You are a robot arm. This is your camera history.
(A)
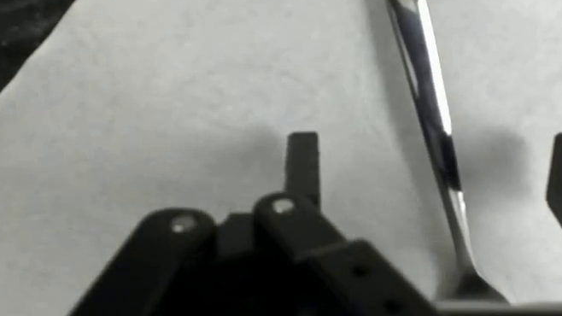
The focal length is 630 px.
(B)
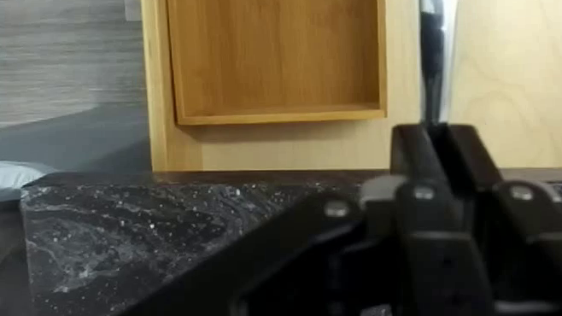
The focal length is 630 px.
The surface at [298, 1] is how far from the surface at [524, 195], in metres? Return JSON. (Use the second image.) {"value_m": 0.381}
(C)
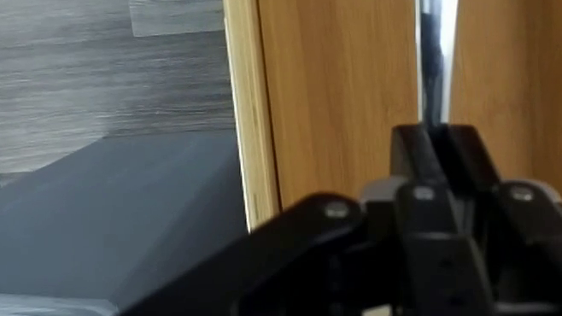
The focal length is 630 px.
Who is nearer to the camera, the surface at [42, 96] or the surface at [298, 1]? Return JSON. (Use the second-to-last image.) {"value": "surface at [298, 1]"}
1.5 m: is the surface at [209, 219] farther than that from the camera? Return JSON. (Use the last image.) {"value": false}
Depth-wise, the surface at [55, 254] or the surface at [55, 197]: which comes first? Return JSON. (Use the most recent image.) {"value": "surface at [55, 254]"}
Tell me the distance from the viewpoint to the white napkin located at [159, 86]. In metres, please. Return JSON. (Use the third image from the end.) {"value_m": 0.176}
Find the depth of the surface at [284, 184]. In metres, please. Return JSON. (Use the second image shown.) {"value_m": 0.365}
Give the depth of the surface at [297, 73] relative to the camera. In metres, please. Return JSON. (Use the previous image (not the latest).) {"value_m": 0.493}
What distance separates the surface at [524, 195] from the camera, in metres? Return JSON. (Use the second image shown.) {"value_m": 0.126}
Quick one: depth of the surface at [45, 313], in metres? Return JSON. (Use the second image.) {"value_m": 0.405}
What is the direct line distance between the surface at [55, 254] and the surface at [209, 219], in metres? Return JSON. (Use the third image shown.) {"value_m": 0.162}
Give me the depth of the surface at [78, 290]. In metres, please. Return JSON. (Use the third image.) {"value_m": 0.499}
